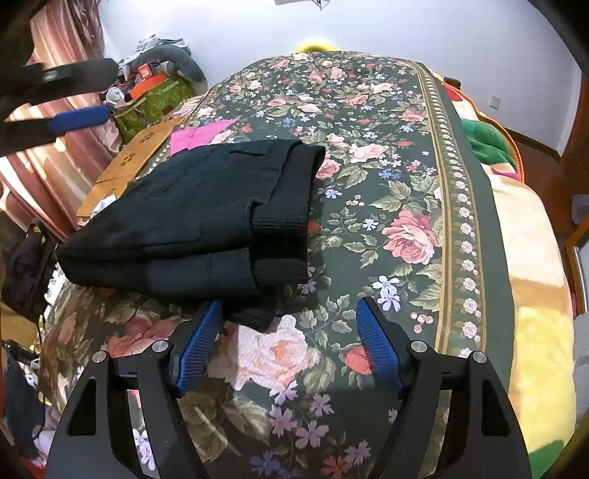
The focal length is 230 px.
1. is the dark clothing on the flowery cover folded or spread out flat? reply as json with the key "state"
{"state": "folded"}
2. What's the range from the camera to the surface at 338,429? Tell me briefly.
It's about 7.9 centimeters away.
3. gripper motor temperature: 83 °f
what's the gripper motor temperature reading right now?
the gripper motor is reading 83 °f.
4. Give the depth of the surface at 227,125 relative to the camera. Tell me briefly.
I'd estimate 52.8 centimeters.
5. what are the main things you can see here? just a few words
dark folded clothing, floral cover, pink cloth, curtain, gripper fingers
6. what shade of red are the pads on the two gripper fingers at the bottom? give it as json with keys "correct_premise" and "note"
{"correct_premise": false, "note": "the pads are blue, not red"}
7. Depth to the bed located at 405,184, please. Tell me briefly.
Depth: 21.1 centimeters.
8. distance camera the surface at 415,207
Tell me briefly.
Roughly 18.6 centimeters from the viewpoint.
